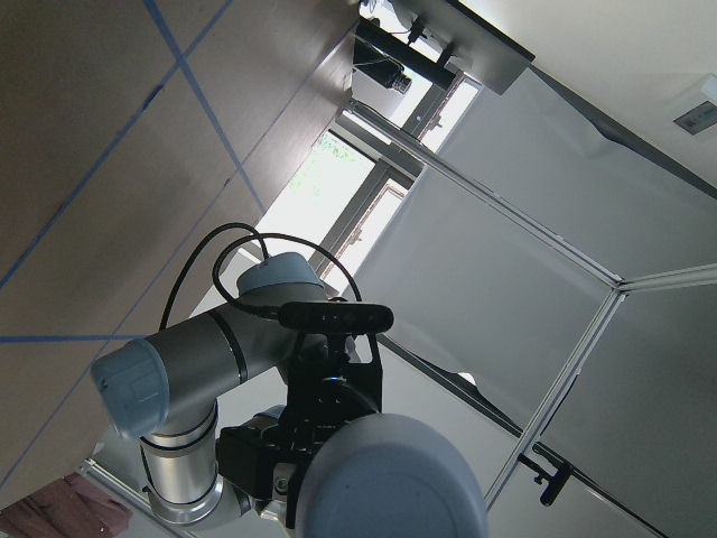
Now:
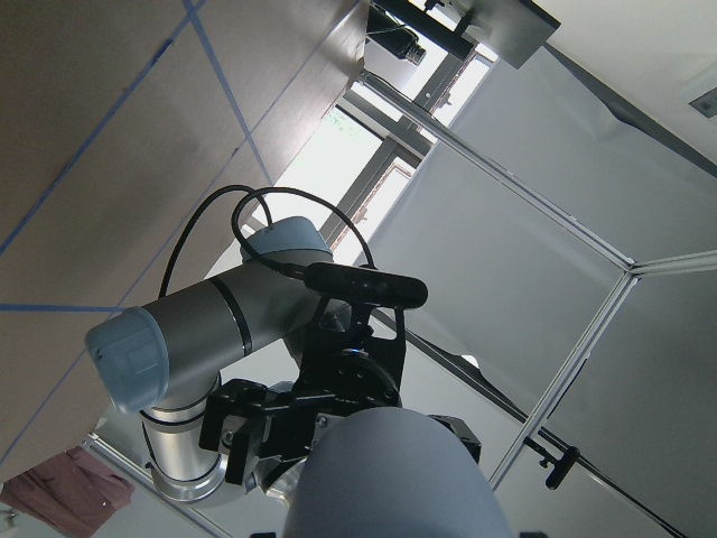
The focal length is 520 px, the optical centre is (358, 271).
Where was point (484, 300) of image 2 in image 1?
[479, 318]
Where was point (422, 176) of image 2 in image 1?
[414, 199]
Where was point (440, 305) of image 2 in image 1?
[436, 324]
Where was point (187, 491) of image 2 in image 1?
[183, 514]
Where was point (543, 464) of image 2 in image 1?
[538, 481]
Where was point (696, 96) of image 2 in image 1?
[680, 114]
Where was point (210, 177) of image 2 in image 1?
[202, 208]
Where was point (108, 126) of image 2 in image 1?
[102, 166]
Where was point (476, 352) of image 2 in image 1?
[473, 370]
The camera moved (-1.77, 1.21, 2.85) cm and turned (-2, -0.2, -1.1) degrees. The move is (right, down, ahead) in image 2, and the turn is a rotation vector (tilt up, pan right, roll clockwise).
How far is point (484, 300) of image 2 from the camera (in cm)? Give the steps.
Same point in image 1: (479, 318)
Lens distortion: small
Without the rotation = (479, 318) rotated by (2, 0.2, 1.1) degrees = (480, 302)
Disparity in x = 480 - 484 = -4 px, too small to triangulate
Depth ≈ 263.6 cm
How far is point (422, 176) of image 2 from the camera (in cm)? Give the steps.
Same point in image 1: (414, 199)
Lens distortion: small
Without the rotation = (414, 199) rotated by (2, 0.2, 1.1) degrees = (418, 181)
Disparity in y = 181 - 176 = 5 px, too small to triangulate
Depth ≈ 263.3 cm
